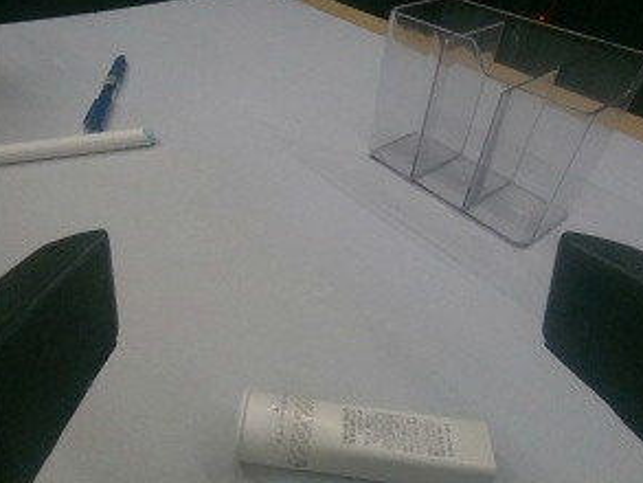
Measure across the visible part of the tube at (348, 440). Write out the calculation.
Physical size ≈ 8.7 cm
Edge pixels: (238, 426), (494, 459)
Size in pixels = √((494 - 238)² + (459 - 426)²) = 258 px
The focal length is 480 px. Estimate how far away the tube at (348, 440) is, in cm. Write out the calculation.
Depth = focal length · physical size / size in pixels = 480 · 8.7 / 258 = 16.2 cm
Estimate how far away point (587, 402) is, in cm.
19.9
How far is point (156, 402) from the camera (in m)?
0.19
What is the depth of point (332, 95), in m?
0.42
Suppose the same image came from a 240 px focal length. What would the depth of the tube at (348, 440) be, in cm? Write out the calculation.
Depth = focal length · physical size / size in pixels = 240 · 8.7 / 258 = 8.1 cm
